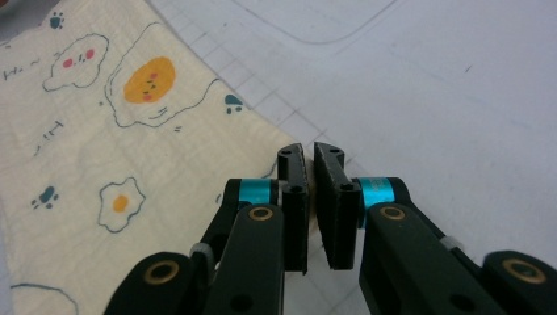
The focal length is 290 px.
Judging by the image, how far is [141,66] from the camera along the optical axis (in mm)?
196

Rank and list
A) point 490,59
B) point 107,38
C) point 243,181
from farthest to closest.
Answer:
point 107,38
point 490,59
point 243,181

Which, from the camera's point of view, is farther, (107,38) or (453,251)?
(107,38)

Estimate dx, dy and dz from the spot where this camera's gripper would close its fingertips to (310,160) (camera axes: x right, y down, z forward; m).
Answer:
(0.005, -0.005, 0.010)

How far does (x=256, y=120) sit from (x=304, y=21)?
2.86 inches

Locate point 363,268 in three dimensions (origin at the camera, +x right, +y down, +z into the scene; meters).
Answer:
(0.022, 0.029, 0.073)

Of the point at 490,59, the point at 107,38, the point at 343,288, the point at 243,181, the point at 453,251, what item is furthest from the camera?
the point at 107,38

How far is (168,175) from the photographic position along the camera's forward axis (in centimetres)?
15.0

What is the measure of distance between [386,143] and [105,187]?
149 millimetres

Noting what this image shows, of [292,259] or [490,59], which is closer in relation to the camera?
[292,259]

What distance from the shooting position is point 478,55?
0.13 m

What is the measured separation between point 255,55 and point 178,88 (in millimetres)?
52

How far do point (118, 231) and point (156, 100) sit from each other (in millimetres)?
81

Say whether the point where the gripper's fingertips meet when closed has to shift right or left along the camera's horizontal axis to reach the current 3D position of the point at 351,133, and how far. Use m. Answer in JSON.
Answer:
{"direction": "right", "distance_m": 0.026}

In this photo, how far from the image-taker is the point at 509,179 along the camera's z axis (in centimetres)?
10.9

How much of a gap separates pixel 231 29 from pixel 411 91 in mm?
121

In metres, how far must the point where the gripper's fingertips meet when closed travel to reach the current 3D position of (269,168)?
0.02

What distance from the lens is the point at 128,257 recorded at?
0.14 metres

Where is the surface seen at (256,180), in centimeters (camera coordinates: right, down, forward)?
(-0.6, 0.7, 8.6)

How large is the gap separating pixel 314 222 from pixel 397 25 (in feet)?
0.40

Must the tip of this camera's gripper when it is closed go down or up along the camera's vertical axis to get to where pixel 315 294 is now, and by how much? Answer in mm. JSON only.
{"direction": "down", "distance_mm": 46}

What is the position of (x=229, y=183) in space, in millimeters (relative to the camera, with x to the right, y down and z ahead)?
(-15, 8, 87)

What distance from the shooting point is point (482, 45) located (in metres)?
0.14

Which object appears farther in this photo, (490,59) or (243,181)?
(490,59)

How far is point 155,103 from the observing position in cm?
17.7

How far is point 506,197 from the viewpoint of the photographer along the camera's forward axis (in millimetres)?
106

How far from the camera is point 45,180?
0.17 metres
